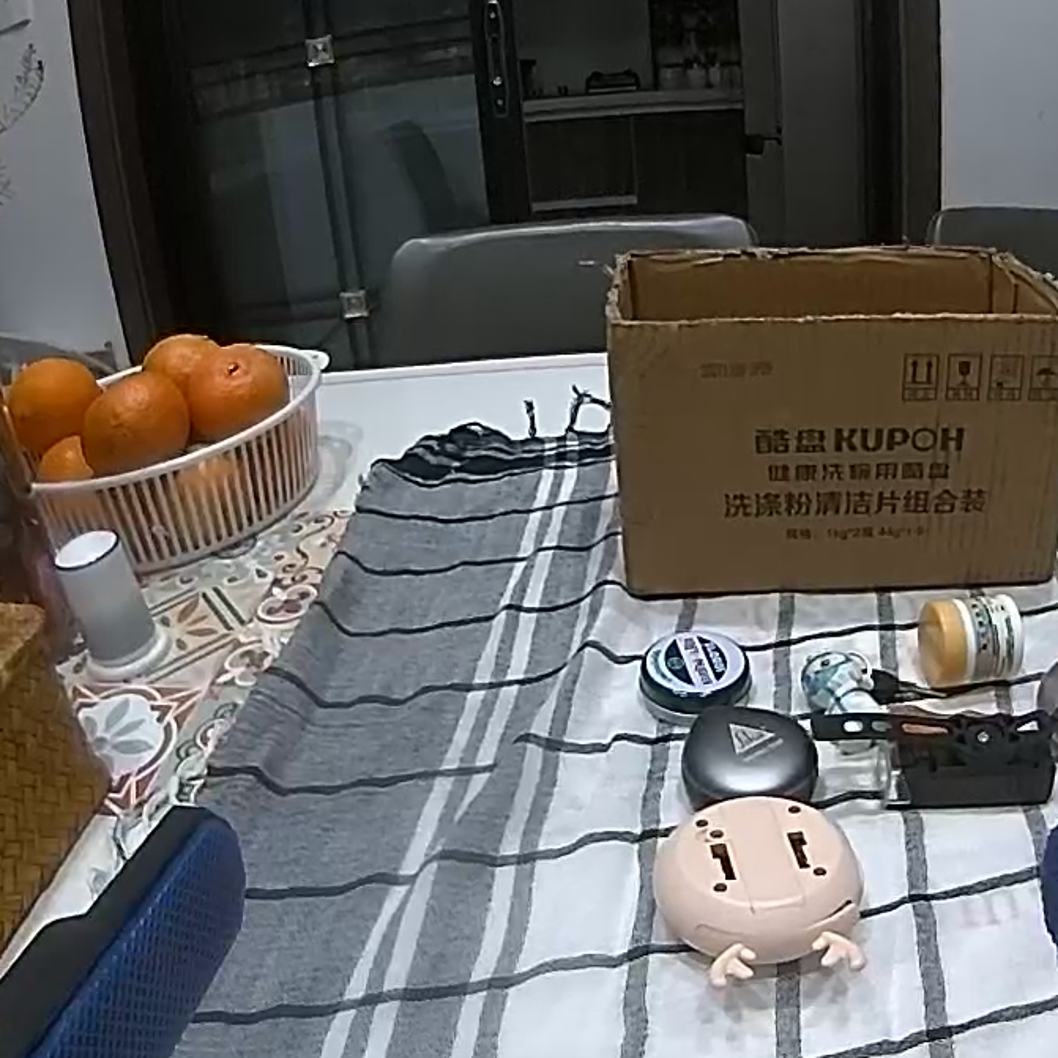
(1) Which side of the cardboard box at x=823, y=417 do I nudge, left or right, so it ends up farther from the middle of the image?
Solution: left
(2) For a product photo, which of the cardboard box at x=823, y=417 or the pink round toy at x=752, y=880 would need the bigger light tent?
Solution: the cardboard box
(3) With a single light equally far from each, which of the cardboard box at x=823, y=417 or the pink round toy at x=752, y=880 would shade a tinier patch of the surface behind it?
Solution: the pink round toy
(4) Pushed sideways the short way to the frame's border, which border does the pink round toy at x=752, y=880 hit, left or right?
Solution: right
